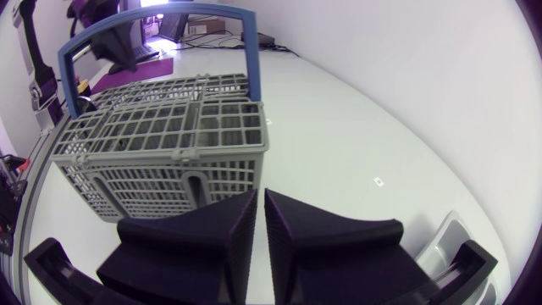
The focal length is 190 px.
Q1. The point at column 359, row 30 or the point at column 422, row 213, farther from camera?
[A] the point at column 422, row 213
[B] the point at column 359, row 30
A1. B

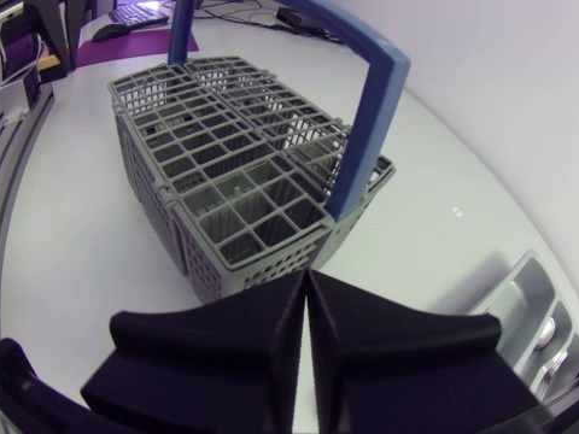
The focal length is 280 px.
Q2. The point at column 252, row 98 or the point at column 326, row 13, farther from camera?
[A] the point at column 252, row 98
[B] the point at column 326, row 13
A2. A

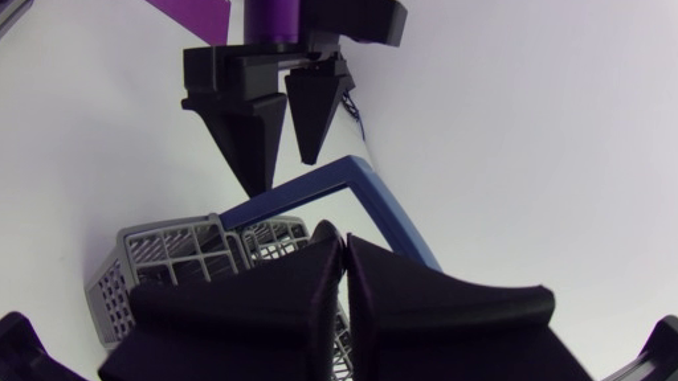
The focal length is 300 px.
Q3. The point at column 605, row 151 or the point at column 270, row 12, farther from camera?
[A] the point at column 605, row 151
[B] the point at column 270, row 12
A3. A

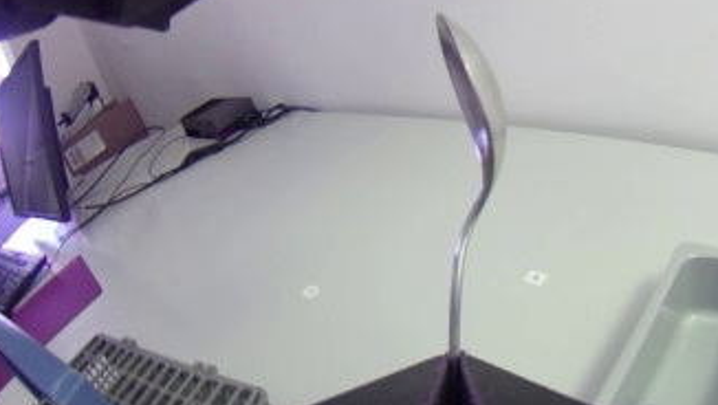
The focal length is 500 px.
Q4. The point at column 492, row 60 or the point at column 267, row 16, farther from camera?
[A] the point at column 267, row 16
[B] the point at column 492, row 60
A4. A

